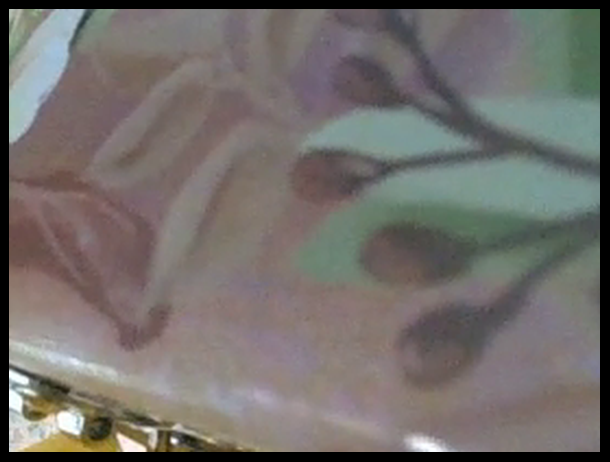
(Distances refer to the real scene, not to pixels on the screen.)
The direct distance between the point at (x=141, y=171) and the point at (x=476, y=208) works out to 2 centimeters.
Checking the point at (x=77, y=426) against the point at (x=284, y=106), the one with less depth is the point at (x=284, y=106).
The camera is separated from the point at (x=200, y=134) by 5 centimeters.
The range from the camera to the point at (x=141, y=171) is 5 centimeters.
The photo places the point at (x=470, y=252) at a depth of 4 centimeters.
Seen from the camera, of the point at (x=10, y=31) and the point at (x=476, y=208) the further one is the point at (x=10, y=31).
